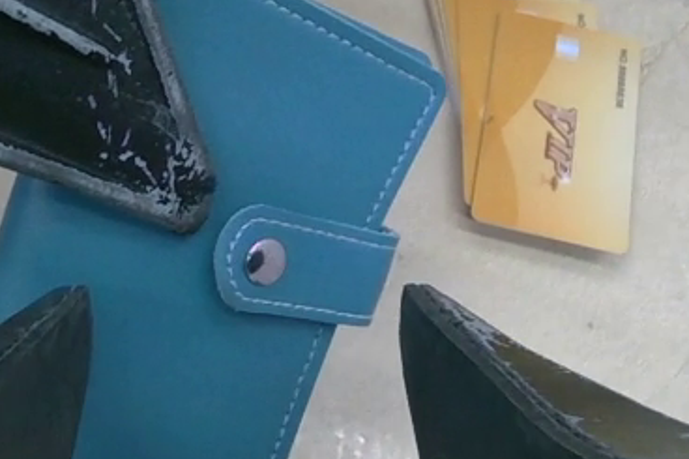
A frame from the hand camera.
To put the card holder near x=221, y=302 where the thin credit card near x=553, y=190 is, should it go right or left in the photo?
right
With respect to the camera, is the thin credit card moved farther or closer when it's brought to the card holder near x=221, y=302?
closer
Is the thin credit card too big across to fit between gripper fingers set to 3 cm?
Yep.
